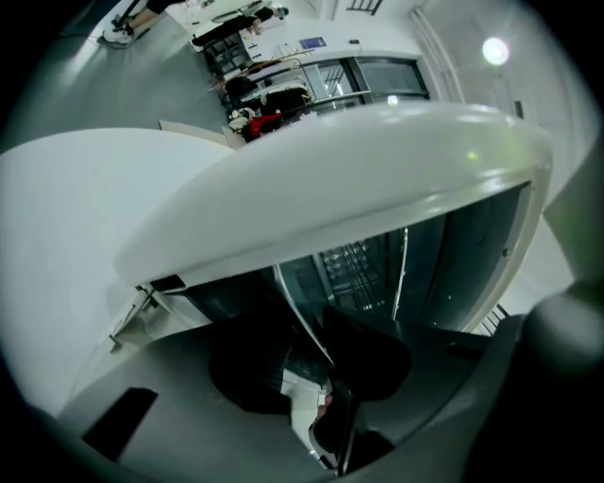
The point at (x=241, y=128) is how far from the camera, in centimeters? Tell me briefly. The range from the camera to the point at (x=241, y=128) is 195.3 cm.
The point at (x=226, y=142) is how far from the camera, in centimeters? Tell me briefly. The range from the camera to the point at (x=226, y=142) is 166.3 cm.
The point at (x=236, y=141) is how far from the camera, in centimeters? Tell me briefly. The range from the camera to the point at (x=236, y=141) is 199.3 cm.
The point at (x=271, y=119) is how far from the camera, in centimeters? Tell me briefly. The range from the camera to the point at (x=271, y=119) is 196.3 cm.
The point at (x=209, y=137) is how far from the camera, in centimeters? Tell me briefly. The range from the camera to the point at (x=209, y=137) is 125.9 cm.
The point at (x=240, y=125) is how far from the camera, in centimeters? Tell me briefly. The range from the camera to the point at (x=240, y=125) is 186.1 cm.
